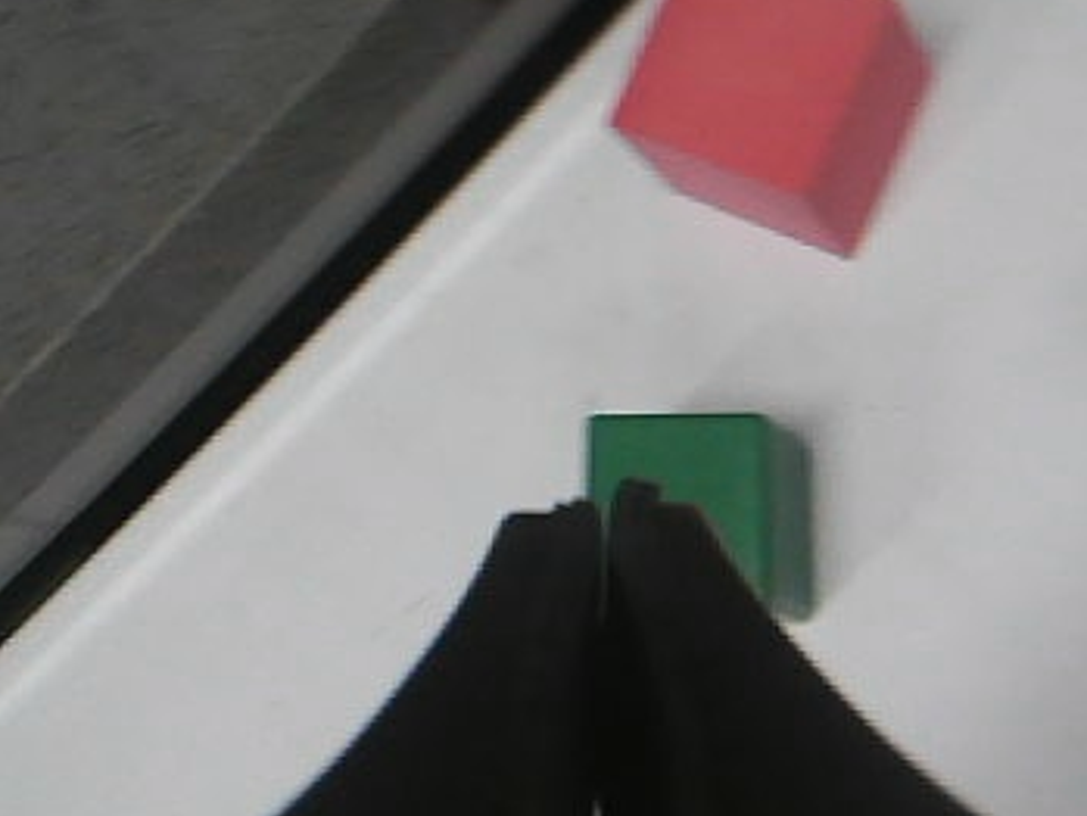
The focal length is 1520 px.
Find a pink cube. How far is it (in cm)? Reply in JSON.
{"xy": [777, 79], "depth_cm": 39.5}
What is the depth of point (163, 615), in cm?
49.3
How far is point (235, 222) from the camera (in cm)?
42.5
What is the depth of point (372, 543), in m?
0.47
